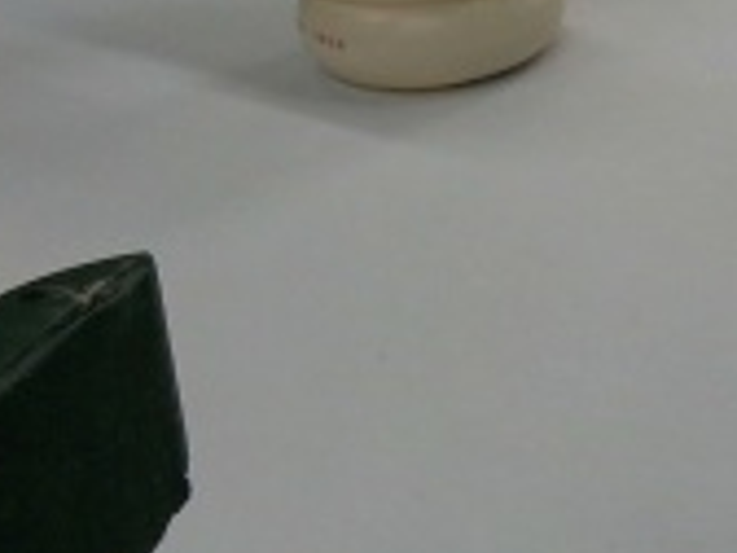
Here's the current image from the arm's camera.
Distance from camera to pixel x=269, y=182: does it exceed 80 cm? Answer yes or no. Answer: No.
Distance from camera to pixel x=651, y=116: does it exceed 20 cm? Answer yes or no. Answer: Yes.
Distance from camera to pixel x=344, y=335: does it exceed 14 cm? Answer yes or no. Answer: Yes.
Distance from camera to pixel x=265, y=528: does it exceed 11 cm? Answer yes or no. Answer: Yes.
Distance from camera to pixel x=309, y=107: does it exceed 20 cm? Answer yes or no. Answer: Yes.
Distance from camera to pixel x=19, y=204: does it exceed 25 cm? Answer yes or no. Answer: Yes.
